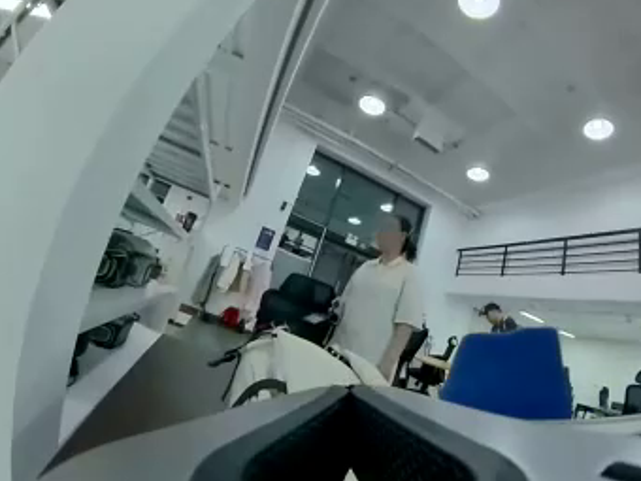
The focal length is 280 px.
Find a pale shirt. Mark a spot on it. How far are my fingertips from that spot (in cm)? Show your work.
Where the fingertips would meet: pixel (364, 379), depth ≈ 11.0 cm
Pale shirt: pixel (379, 300), depth ≈ 149.1 cm
Forward = object depth - fingertip depth = 149.1 - 11.0 = 138.1 cm
Right of the fingertips ≈ 17.6 cm
Down from the fingertips ≈ 22.3 cm
Straight-line distance = √(forward² + right² + down²) = √(138.1² + 17.6² + 22.3²) = 141.0 cm
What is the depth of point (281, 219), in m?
5.89
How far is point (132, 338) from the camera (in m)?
1.75
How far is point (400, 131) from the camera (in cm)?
621.9
